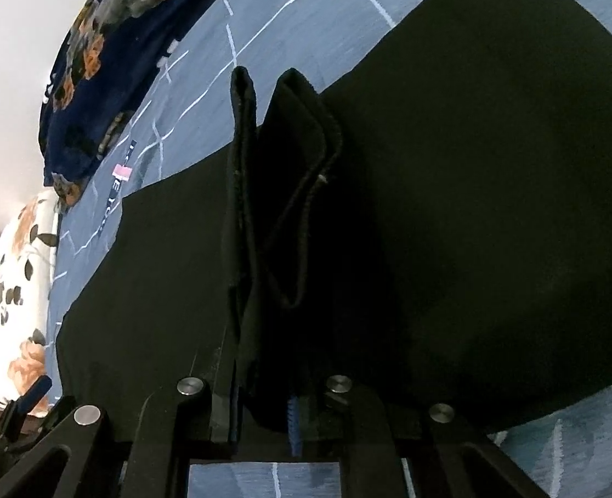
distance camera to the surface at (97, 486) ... 1.8 inches
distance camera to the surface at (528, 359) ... 3.3 inches
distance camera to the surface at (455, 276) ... 4.2 inches
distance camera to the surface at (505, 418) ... 3.3 inches
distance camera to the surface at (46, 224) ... 25.5 inches
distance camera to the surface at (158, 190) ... 9.8 inches
